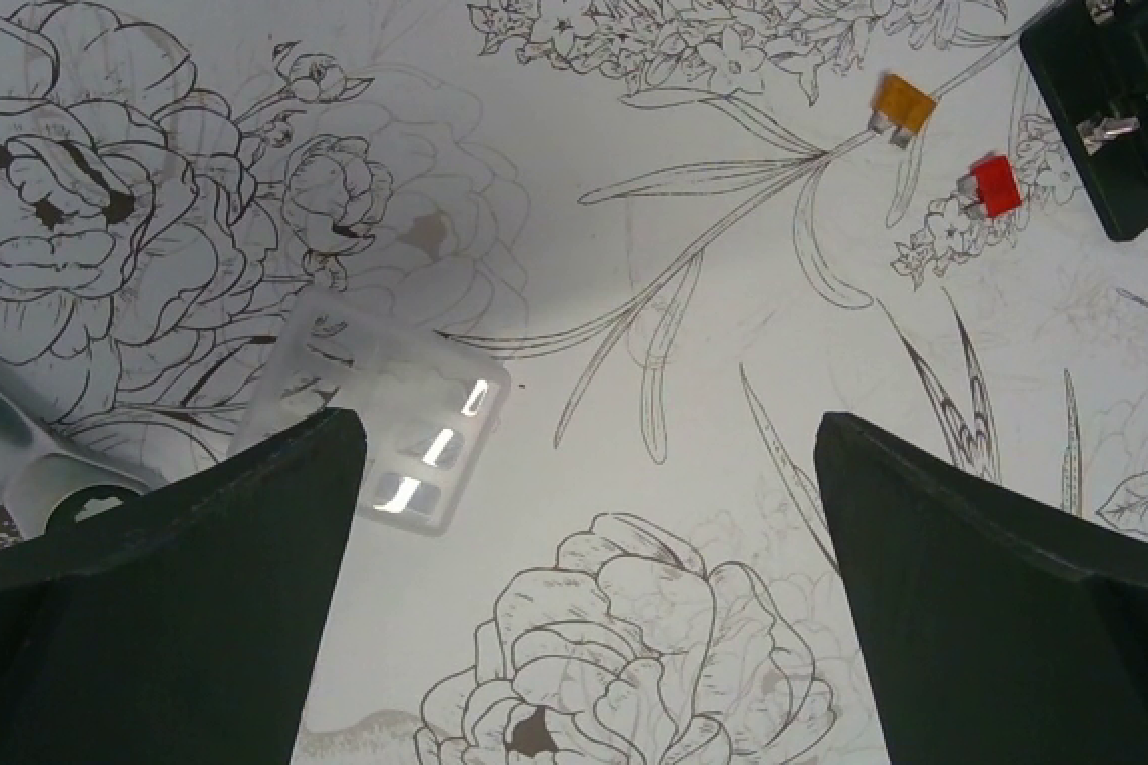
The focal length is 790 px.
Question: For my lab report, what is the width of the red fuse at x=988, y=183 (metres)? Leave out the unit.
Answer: 0.017

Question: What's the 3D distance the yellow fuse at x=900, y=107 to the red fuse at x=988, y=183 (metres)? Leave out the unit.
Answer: 0.043

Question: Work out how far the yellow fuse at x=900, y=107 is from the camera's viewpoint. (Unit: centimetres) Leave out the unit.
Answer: 25.5

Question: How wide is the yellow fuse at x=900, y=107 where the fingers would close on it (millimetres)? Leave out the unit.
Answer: 19

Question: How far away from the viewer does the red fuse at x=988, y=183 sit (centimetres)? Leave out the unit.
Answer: 26.6

